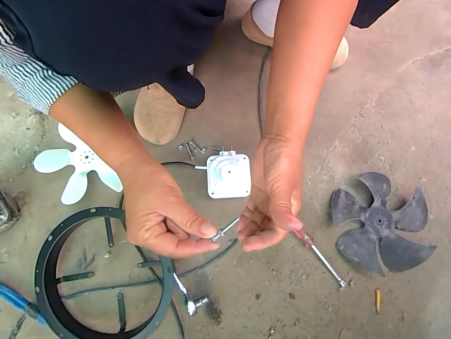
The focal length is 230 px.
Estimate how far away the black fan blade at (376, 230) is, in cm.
46.7
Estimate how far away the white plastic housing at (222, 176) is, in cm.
46.8
